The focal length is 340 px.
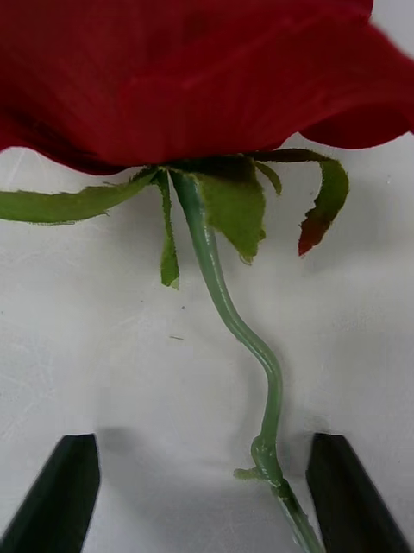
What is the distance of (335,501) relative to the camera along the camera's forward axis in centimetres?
9.1

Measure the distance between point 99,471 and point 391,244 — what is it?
0.117 meters

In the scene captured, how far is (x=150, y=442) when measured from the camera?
10.9cm

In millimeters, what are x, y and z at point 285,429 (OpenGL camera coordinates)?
(25, -47, -104)

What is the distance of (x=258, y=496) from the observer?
4.26 inches

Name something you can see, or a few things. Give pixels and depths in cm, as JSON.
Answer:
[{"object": "stem", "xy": [226, 312], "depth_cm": 10.0}]

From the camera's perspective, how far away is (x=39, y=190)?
101mm

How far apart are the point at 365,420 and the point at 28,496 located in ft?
0.313

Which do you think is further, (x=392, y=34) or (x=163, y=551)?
(x=163, y=551)

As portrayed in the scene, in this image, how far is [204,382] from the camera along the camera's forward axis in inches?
4.12

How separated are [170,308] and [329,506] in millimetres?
72

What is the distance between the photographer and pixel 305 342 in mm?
100

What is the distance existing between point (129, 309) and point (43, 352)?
0.107 feet

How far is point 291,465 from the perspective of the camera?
10.6 centimetres

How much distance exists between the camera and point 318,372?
10.1 cm

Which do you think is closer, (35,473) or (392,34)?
(392,34)

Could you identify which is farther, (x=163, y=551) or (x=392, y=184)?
(x=163, y=551)

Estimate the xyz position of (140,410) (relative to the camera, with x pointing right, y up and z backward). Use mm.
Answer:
(-21, -43, -108)
